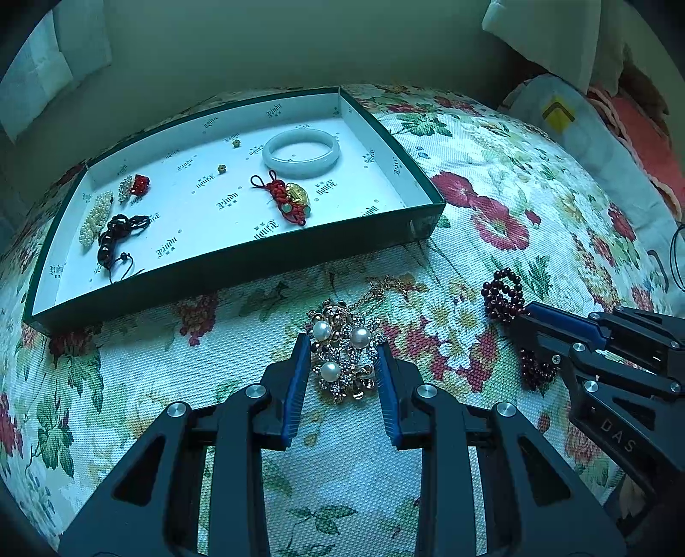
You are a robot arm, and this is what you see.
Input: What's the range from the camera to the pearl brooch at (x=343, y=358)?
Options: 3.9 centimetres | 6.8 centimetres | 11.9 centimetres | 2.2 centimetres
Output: 11.9 centimetres
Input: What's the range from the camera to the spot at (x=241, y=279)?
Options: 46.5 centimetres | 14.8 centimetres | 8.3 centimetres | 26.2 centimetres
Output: 14.8 centimetres
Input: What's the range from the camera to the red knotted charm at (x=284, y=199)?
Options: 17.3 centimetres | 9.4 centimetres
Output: 17.3 centimetres
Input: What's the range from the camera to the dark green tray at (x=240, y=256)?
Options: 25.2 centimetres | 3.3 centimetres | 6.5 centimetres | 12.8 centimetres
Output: 12.8 centimetres
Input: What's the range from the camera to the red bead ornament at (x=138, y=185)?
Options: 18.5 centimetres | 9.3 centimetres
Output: 18.5 centimetres
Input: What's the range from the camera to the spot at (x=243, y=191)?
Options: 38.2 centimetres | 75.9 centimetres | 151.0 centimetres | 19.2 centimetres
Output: 19.2 centimetres
